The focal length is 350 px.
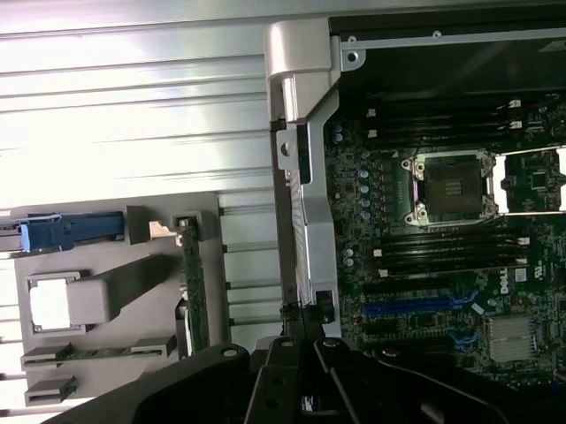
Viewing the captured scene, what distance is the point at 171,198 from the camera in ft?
1.201

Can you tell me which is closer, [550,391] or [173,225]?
[173,225]

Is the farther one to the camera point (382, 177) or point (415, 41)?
point (382, 177)

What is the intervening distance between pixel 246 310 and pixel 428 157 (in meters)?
0.248

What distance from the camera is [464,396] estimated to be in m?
0.081

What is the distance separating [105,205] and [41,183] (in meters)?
0.077

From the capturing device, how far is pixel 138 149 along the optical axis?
0.368m

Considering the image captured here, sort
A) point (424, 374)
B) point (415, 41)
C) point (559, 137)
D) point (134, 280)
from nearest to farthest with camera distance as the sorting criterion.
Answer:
point (424, 374), point (415, 41), point (134, 280), point (559, 137)

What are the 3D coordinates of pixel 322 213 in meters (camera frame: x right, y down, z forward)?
(0.024, -0.002, 0.209)

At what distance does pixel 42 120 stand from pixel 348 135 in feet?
1.064

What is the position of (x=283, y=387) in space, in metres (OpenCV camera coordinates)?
(0.000, 0.040, 0.081)

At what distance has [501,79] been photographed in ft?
1.023

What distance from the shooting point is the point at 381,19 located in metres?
0.200

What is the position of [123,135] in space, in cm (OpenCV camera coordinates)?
(-16.8, -8.6, 36.7)

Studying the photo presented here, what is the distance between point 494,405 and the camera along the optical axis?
0.248 feet

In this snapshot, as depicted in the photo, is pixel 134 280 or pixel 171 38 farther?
pixel 171 38

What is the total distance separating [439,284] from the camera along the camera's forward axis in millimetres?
355

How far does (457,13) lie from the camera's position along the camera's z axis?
7.93 inches

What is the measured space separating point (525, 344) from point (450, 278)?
104mm

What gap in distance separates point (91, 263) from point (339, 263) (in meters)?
0.260

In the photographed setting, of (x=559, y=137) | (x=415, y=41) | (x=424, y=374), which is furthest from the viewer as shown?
(x=559, y=137)

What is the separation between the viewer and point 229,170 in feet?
1.209

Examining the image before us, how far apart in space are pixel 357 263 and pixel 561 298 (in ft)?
0.717
